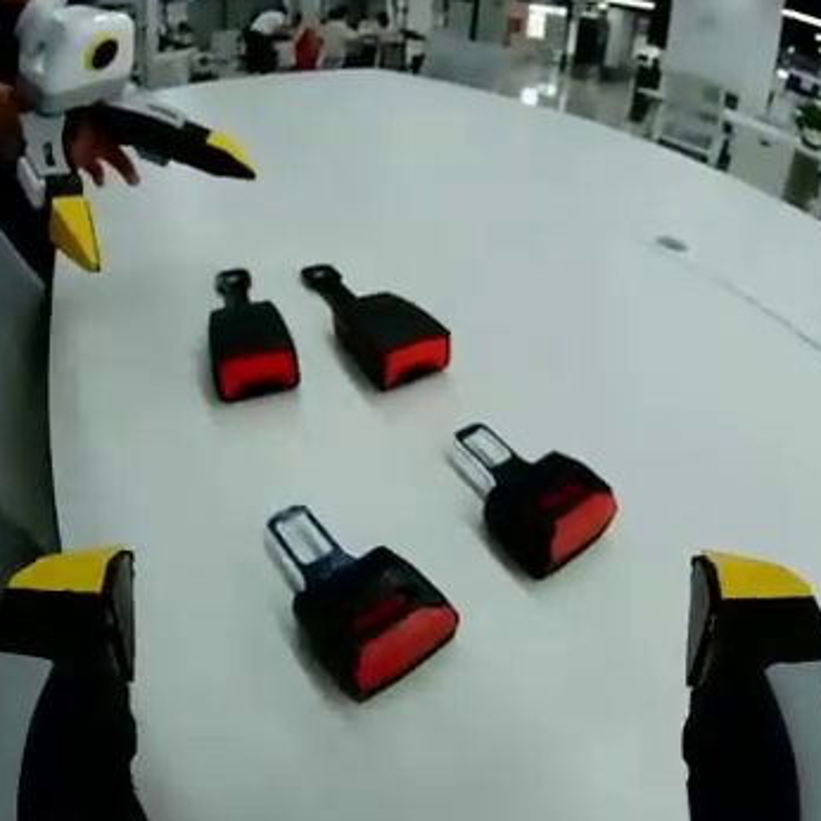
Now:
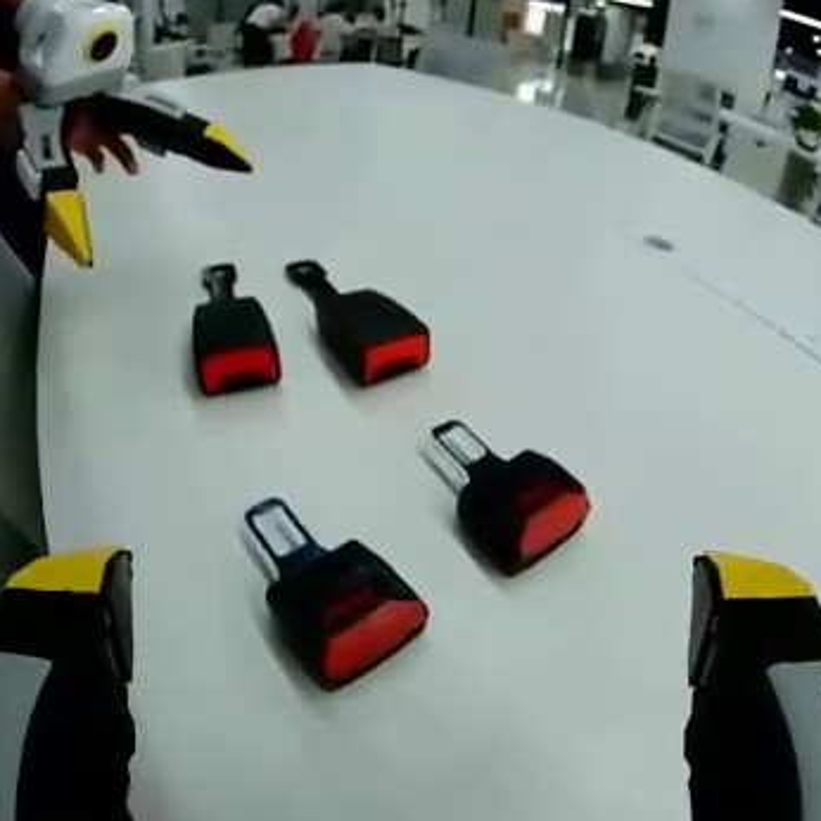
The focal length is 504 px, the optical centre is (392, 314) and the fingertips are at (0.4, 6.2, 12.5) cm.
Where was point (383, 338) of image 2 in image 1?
[402, 341]
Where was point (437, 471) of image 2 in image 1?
[462, 474]
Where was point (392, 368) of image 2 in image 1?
[412, 372]
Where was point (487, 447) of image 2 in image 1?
[512, 450]
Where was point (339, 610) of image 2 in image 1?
[370, 618]
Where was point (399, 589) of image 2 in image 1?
[430, 595]
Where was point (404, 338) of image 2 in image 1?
[423, 341]
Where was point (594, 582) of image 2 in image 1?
[621, 585]
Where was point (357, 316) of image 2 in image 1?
[375, 320]
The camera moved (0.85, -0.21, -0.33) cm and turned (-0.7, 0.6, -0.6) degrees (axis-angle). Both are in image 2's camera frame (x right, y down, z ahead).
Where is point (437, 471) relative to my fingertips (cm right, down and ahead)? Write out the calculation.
Match in image 1: (462, 474)
Lens distortion: small
Corrected for the turn = (462, 474) rotated by (0.7, -0.6, 0.6) degrees = (455, 468)
Shift in x = 455 − 437 = 18 px
Pixels from centre = 455 − 392 = 63 px
Depth = (focal length × move right − pixels from centre × move ahead) ÷ shift = (504 × 0.85 − 63 × (-0.33)) ÷ 18 = (428.4 − (-20.79)) ÷ 18 = 449.19 ÷ 18 = 25.0 cm
Right of the camera ≈ 2.3 cm
Down from the camera ≈ 8.0 cm
Offset = (right, down, depth) − fingertips = (2.3, 8.0, 25.0) − (0.4, 6.2, 12.5) = (1.9, 1.8, 12.5) cm
Between the fingers? no
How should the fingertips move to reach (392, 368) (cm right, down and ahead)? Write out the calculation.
Match in image 1: (412, 372)
Lens distortion: small
Corrected for the turn = (412, 372) rotated by (0.7, -0.6, 0.6) degrees = (406, 366)
Shift in x = 406 − 392 = 14 px
Pixels from centre = 406 − 392 = 14 px
Depth = (focal length × move right − pixels from centre × move ahead) ÷ shift = (504 × 0.85 − 14 × (-0.33)) ÷ 14 = (428.4 − (-4.62)) ÷ 14 = 433.02 ÷ 14 = 30.9 cm
Right of the camera = (x − centre x) × depth ÷ focal length = (392 − 392) × 30.9 ÷ 504 = 0.0 cm
Down from the camera = (y − centre y) × depth ÷ focal length = (368 − 314) × 30.9 ÷ 504 = 3.3 cm
Offset = (right, down, depth) − fingertips = (0.0, 3.3, 30.9) − (0.4, 6.2, 12.5) = (-0.4, -2.9, 18.4) cm
Between the fingers? no
